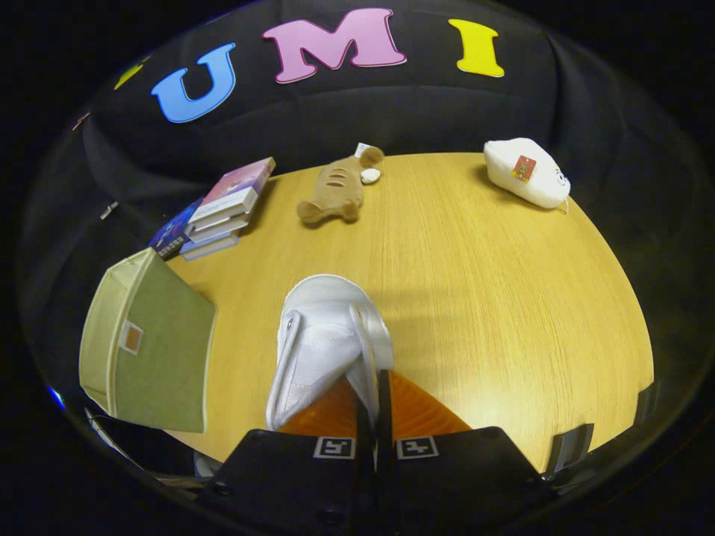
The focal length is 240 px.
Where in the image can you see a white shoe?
(325, 346)

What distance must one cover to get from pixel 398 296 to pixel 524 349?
0.18 metres

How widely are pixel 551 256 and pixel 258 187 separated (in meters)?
0.58

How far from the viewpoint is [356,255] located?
38.2 cm

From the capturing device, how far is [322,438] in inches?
2.51

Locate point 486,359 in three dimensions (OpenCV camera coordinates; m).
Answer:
(0.144, 0.117, 0.229)

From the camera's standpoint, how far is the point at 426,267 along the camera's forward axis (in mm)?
334

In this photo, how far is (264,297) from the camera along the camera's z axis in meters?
0.37

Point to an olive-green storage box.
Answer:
(150, 350)

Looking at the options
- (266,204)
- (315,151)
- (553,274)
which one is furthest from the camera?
(315,151)

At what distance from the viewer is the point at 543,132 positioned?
50.7cm

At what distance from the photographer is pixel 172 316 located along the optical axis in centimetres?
26.0

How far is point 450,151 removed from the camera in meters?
0.62

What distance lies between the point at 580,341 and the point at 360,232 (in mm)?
392

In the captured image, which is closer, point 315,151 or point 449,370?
point 449,370

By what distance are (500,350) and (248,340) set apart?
1.119 ft

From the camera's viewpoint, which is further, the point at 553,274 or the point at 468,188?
the point at 468,188

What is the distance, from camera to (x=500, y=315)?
25.8 cm

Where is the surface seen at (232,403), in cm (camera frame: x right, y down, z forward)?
(-18.2, 21.3, 25.9)
